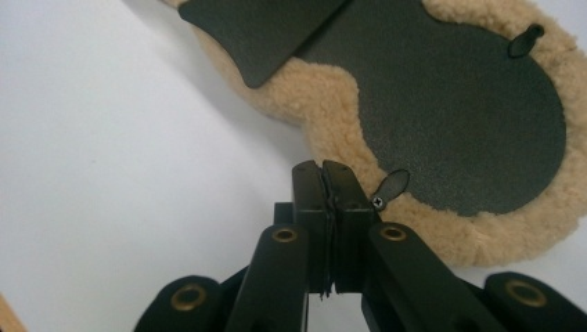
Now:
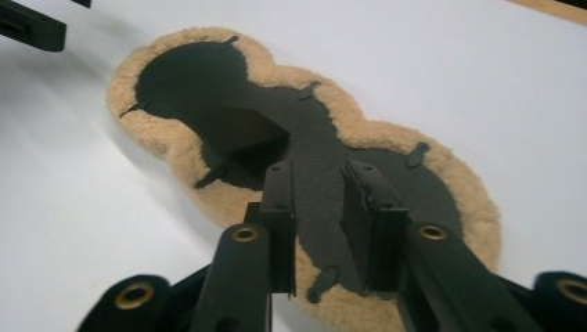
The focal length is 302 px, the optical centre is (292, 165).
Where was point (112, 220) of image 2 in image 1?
[107, 84]
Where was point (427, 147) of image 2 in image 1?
[542, 30]
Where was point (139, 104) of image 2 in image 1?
out of view
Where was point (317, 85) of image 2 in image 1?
out of view
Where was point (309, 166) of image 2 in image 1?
[380, 38]
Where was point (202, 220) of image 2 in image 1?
[226, 97]
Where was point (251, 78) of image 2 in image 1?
out of view
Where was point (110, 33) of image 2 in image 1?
out of view
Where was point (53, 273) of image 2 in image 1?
[38, 142]
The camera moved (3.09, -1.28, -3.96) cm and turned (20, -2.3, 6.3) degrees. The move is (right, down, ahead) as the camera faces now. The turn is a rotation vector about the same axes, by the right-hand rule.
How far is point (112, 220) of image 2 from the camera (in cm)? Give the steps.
Same point in image 1: (107, 84)
Lens distortion: small
Without the rotation = (107, 84) rotated by (-20, 2.3, -6.3) degrees = (125, 211)
Disparity in x = 125 - 112 = 13 px
Pixels from centre = 125 - 292 = -167 px
Depth = (focal length * move right - pixels from centre * move ahead) / disparity = (302 * 3.09 - (-167) * (-3.96)) / 13 = (933.18 - 661.32) / 13 = 271.86 / 13 = 20.9 cm
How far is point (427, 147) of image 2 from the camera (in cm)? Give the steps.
Same point in image 1: (542, 30)
Lens distortion: small
Without the rotation = (542, 30) rotated by (-20, 2.3, -6.3) degrees = (527, 116)
Disparity in x = 527 - 427 = 100 px
Pixels from centre = 527 - 292 = 235 px
Depth = (focal length * move right - pixels from centre * move ahead) / disparity = (302 * 3.09 - 235 * (-3.96)) / 100 = (933.18 - (-930.6)) / 100 = 1863.78 / 100 = 18.6 cm
